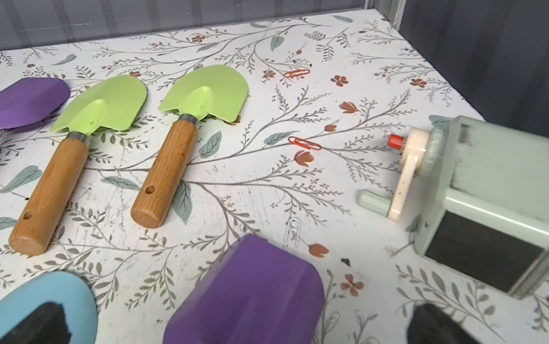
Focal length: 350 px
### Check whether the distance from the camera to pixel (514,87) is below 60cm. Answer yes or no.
yes

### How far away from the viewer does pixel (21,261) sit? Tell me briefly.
Close to 21.8cm.

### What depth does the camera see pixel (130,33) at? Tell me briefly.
Somewhere near 43.1cm.

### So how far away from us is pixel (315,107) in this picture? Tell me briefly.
About 32.3cm from the camera.

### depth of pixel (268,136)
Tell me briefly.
Roughly 29.7cm from the viewpoint.

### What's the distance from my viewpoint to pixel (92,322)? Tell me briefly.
Looks like 19.7cm.

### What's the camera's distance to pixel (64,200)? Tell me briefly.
Close to 23.4cm.

